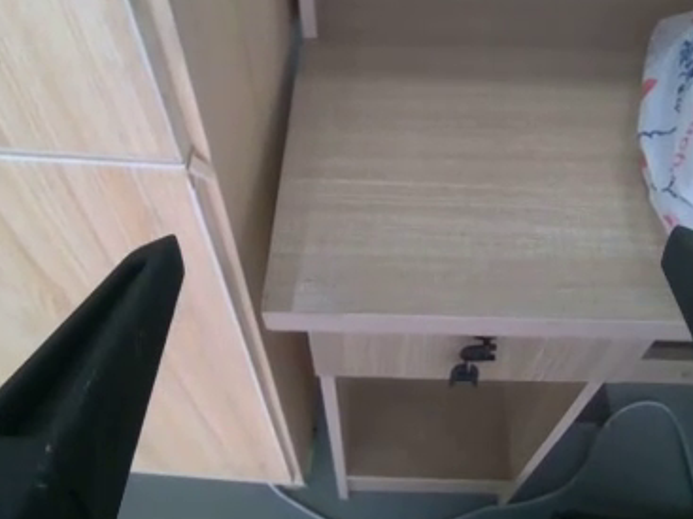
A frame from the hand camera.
<question>Depth-wise, which is further back, the spot at (127,80) or the spot at (216,468)?</question>
<answer>spot at (216,468)</answer>
<question>farther from camera: the spot at (359,414) or the spot at (580,108)?</question>
<answer>spot at (359,414)</answer>
<question>Is the distance from the camera to the spot at (471,485) greater than the distance to the spot at (185,40)? (Y/N)</question>
<answer>Y</answer>
